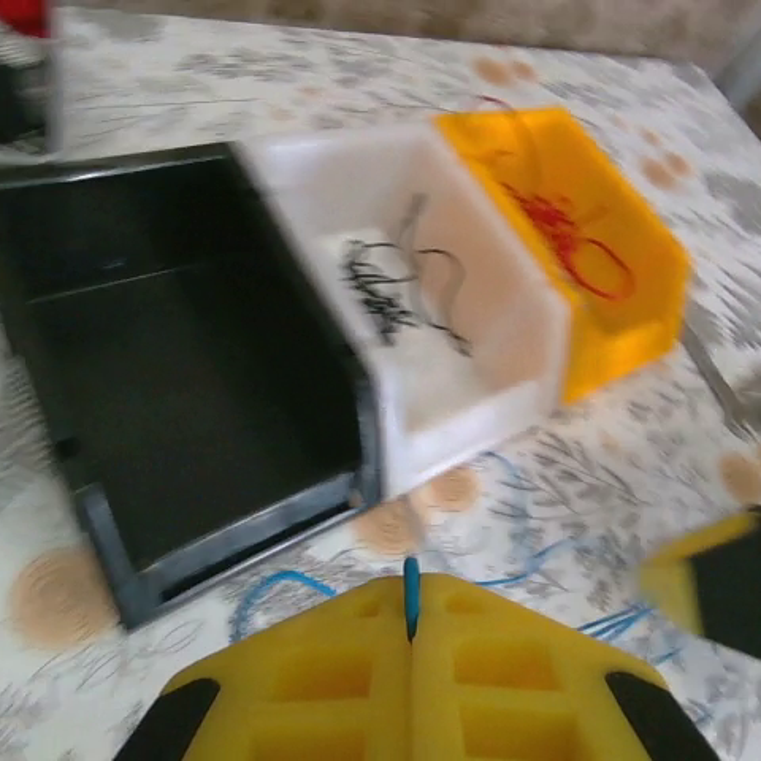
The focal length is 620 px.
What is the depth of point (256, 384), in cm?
32.0
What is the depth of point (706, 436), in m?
0.426
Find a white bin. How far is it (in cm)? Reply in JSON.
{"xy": [338, 186], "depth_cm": 35.2}
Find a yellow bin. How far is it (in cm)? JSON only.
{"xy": [620, 265], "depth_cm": 41.5}
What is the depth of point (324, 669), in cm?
7.4
